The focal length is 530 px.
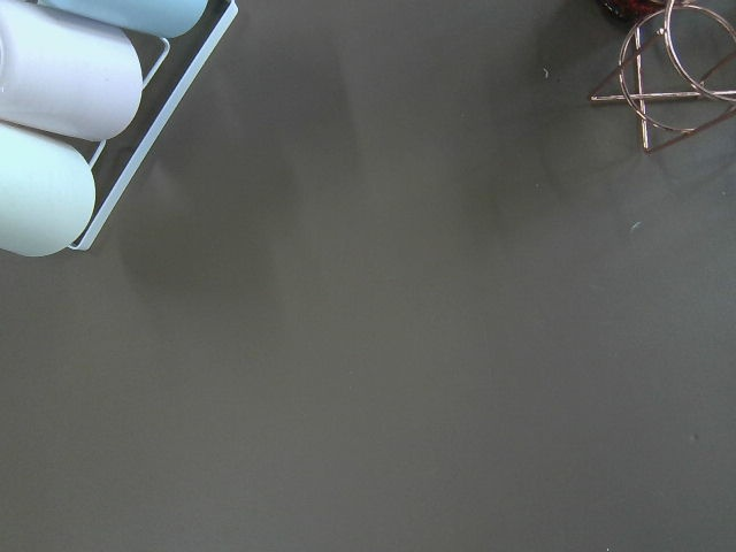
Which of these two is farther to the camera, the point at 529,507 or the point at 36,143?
the point at 529,507

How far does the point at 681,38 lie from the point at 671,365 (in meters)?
0.26

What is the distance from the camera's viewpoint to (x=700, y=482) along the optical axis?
41.0 cm

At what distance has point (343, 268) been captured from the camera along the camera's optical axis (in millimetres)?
415

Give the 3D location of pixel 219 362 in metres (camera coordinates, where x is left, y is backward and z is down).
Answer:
(0.116, -0.415, 0.065)

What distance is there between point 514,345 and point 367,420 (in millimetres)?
127

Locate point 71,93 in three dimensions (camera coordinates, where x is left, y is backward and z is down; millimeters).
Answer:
(163, -294, -102)

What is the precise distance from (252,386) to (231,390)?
1.6cm

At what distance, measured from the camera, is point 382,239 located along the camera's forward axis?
0.41 meters

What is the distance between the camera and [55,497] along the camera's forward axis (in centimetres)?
41.4

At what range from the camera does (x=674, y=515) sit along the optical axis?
410mm

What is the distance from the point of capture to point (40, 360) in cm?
41.6

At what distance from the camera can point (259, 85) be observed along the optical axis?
418 mm

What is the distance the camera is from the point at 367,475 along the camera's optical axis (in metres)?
0.41

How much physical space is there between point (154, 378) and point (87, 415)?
5.9 cm

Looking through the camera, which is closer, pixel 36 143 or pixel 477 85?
pixel 36 143

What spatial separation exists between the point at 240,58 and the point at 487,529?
0.41 meters

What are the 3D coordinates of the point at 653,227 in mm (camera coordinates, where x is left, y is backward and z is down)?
(-221, -414, -40)

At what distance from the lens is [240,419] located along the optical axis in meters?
0.41

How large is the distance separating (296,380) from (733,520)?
35.4cm
